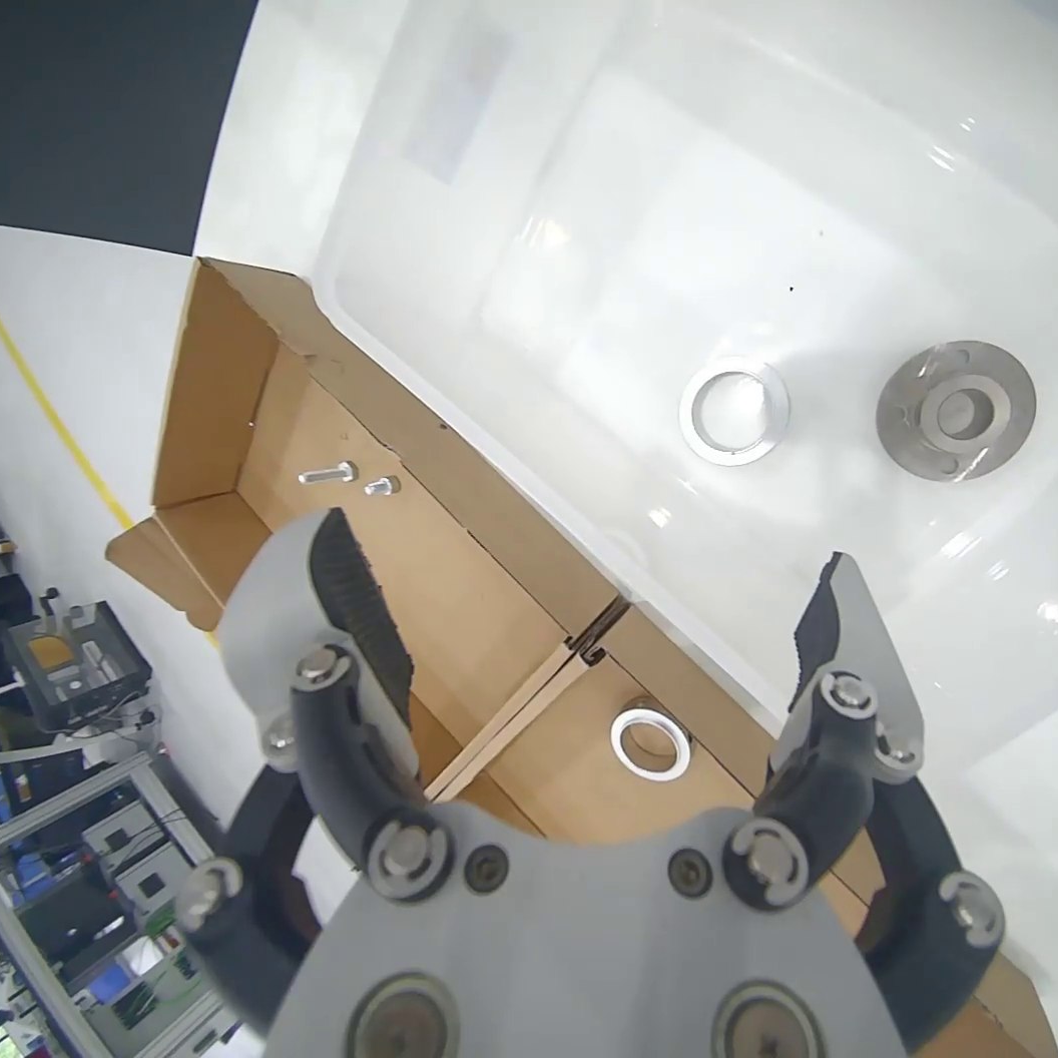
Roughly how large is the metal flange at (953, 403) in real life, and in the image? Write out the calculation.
Real size: about 5.5 cm
Opposite edges: (939, 345), (972, 478)
Size in pixels = sqrt((972 - 939)^2 + (478 - 345)^2) = 137 px
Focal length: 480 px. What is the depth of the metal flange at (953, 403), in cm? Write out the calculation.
Distance = focal length * real size / size in pixels = 480 * 5.5 / 137 = 19.3 cm
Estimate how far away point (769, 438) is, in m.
0.223
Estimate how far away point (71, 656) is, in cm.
212.7
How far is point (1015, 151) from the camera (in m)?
0.162
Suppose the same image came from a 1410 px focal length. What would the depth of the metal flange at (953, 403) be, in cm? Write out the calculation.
Distance = focal length * real size / size in pixels = 1410 * 5.5 / 137 = 56.6 cm
